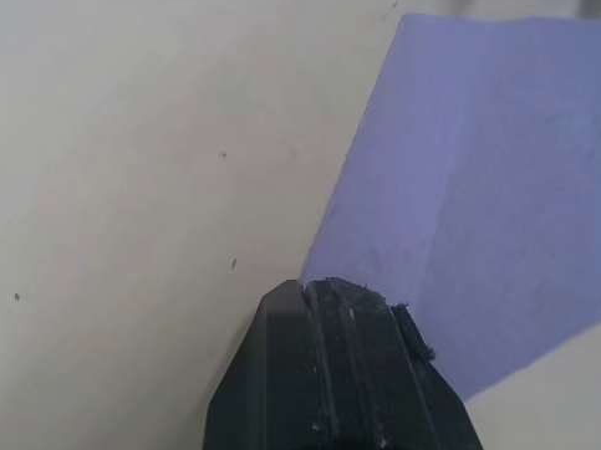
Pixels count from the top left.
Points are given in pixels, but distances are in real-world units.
The distance of pixel x=92, y=182 from pixel x=472, y=46 is about 10 centimeters.
The distance of pixel x=367, y=182 from pixel x=528, y=167 is about 4 centimeters.
The distance of pixel x=177, y=339 from pixel x=302, y=214 is about 4 centimeters.
Of pixel x=464, y=371 and pixel x=367, y=182, the more remote from the camera is pixel x=367, y=182.
The camera is separated from pixel x=472, y=46 by 14 centimeters.
Pixel x=177, y=339 appears at a camera distance of 9 centimeters.
Pixel x=92, y=182 appears at a camera distance of 11 centimeters.
